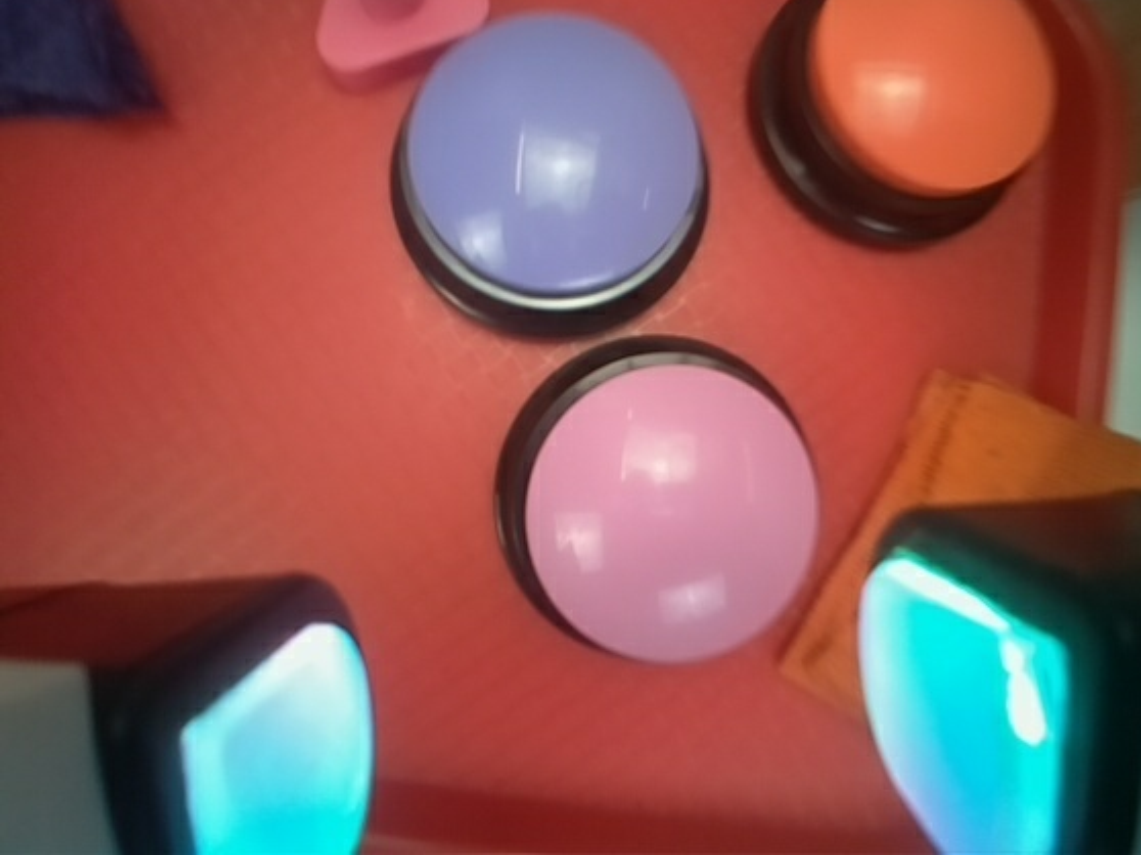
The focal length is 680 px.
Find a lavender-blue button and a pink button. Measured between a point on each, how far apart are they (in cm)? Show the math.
Lavender-blue button: at (546, 170), depth ≈ 16.1 cm
Pink button: at (661, 528), depth ≈ 15.8 cm
Offset in the image plane ≈ 8.9 cm
Depth offset = 16.1 - 15.8 = 0.3 cm
Total distance = √(offset in the image plane² + depth offset²) = √(8.9² + 0.3²) = 8.9 cm
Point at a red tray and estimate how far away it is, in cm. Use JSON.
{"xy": [242, 389], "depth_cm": 18.2}
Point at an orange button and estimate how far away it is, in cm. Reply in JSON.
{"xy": [929, 56], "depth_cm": 16.9}
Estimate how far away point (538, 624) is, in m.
0.188
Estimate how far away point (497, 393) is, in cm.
19.0
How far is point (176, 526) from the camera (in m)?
0.178
